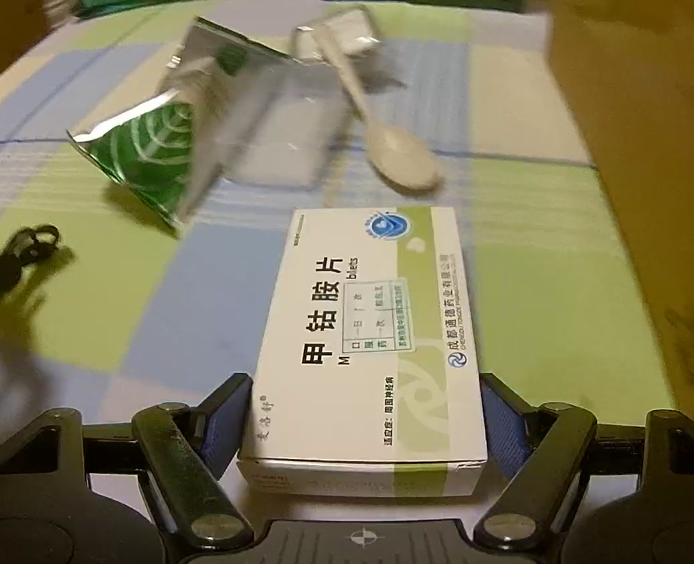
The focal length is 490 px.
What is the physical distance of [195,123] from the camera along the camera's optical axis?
26.1 cm

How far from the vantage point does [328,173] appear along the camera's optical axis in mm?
276

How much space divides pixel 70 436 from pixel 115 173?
0.20 m

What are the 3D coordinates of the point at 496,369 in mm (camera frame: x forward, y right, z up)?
(187, 58, -34)

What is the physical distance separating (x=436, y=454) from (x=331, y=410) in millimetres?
30

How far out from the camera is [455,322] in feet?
0.48

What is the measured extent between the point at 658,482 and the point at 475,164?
9.38 inches

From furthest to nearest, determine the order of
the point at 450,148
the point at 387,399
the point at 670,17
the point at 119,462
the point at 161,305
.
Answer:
the point at 450,148 > the point at 161,305 > the point at 670,17 > the point at 387,399 > the point at 119,462

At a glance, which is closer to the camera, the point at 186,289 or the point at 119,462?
the point at 119,462

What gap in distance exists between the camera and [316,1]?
1.571 ft

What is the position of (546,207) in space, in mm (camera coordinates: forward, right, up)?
(250, 106, 39)

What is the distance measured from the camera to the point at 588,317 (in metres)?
0.20

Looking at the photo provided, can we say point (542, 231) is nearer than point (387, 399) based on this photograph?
No

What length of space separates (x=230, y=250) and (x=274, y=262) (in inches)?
0.98

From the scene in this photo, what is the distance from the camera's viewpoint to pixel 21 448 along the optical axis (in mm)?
70

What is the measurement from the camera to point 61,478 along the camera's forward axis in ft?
0.21

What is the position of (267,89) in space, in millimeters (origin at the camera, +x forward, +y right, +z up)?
(323, -55, 131)

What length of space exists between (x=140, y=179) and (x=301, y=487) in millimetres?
187

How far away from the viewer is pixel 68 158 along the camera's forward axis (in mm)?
306

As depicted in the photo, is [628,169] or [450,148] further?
[450,148]

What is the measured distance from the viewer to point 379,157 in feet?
0.90

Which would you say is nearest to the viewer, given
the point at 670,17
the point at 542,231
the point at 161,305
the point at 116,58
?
the point at 670,17

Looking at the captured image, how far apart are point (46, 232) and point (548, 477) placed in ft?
0.86
